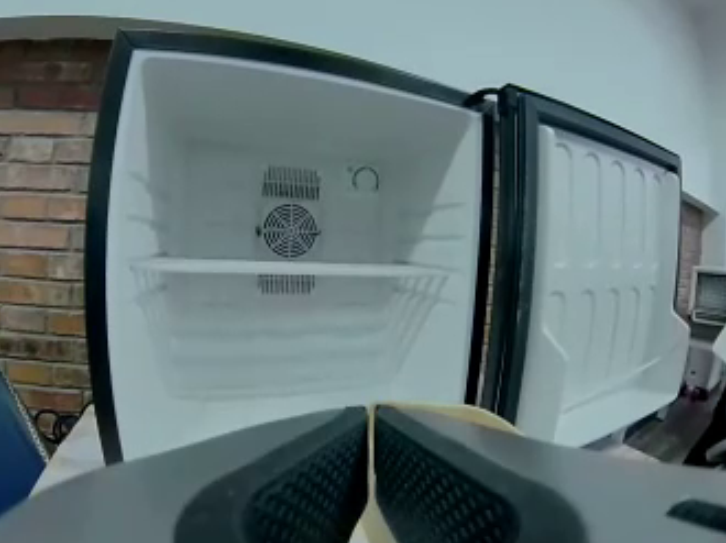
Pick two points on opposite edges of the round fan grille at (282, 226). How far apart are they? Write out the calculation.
True size: about 8.6 cm
Edges: (265, 218), (314, 243)
Size in the image = sqrt((314 - 265)^2 + (243 - 218)^2) = 55 px
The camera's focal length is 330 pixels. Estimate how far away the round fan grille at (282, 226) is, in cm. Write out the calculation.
Distance = focal length * true size / size in the image = 330 * 8.6 / 55 = 51.6 cm
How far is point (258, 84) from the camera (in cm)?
32.0
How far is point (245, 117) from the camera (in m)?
0.40
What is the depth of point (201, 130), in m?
0.43
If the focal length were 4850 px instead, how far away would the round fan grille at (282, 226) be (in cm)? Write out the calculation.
Distance = focal length * true size / size in the image = 4850 * 8.6 / 55 = 758.4 cm
